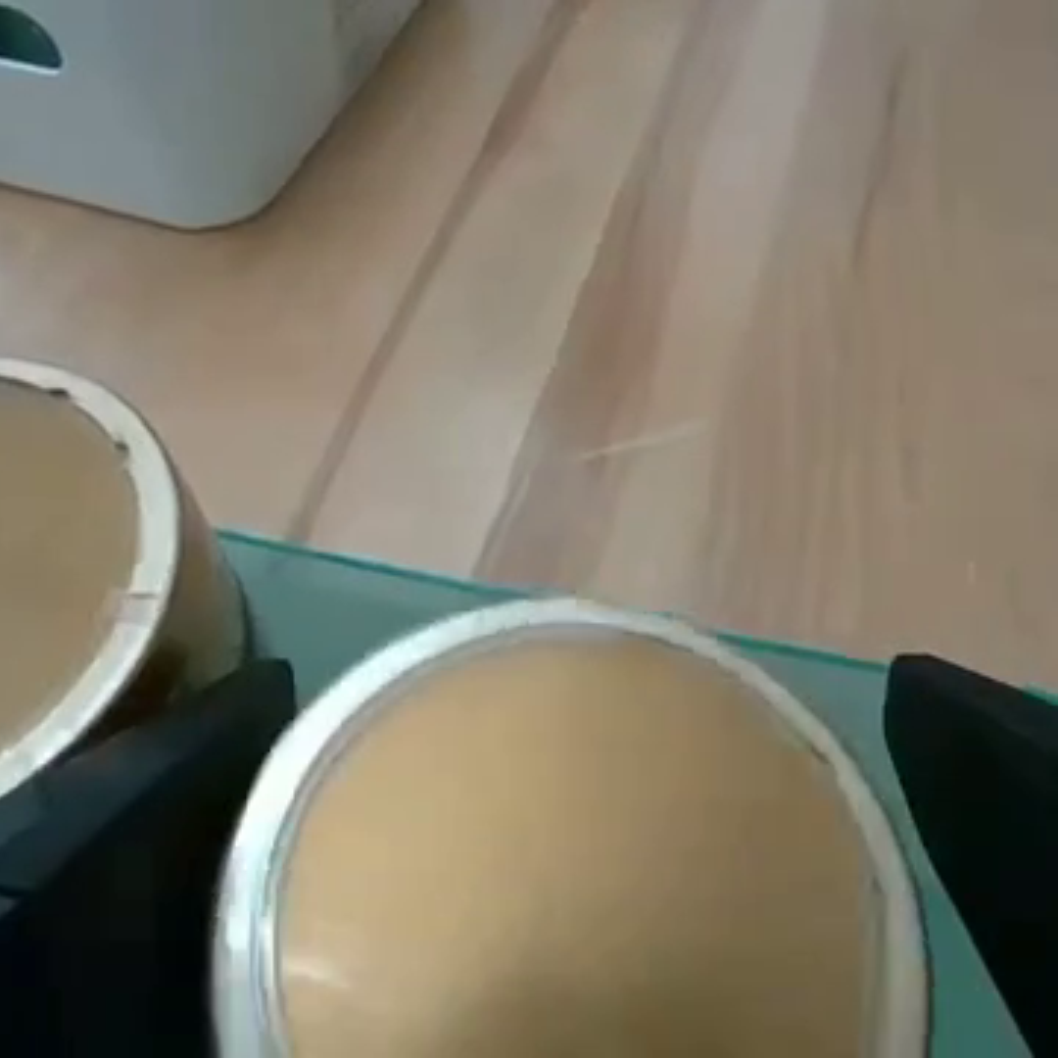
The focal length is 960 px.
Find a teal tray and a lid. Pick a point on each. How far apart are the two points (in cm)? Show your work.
Teal tray: pixel (336, 603), depth ≈ 22.4 cm
Lid: pixel (571, 865), depth ≈ 7.7 cm
Offset in the image plane ≈ 4.4 cm
Depth offset = 22.4 - 7.7 = 14.7 cm
Straight-line distance = √(offset in the image plane² + depth offset²) = √(4.4² + 14.7²) = 15.3 cm
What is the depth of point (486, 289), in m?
0.28
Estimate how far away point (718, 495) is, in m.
0.24
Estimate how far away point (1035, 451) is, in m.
0.24
